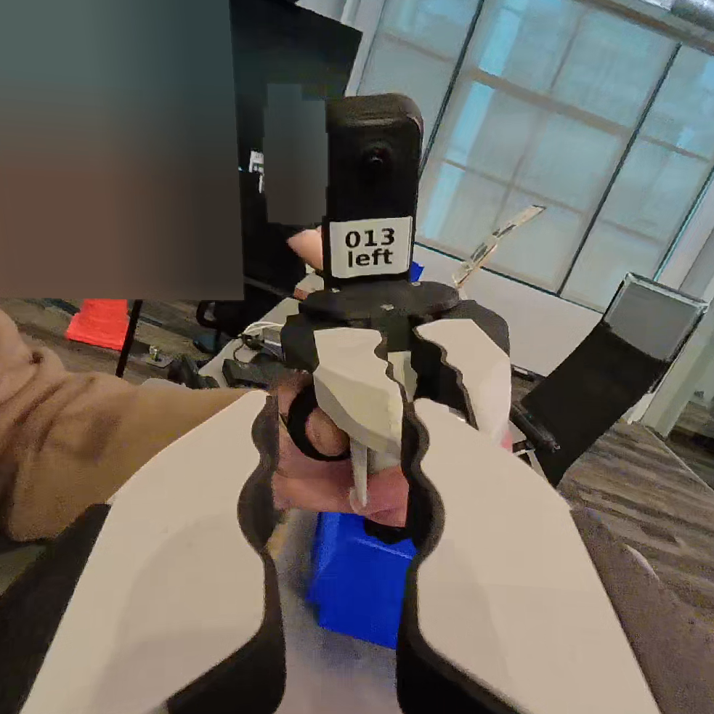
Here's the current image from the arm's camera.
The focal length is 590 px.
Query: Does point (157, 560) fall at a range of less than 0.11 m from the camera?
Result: Yes
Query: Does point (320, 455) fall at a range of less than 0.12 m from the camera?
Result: No
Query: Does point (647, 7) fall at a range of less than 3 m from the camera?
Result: No
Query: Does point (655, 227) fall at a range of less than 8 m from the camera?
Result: Yes
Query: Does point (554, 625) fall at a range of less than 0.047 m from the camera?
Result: No
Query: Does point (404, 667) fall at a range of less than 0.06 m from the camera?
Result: No
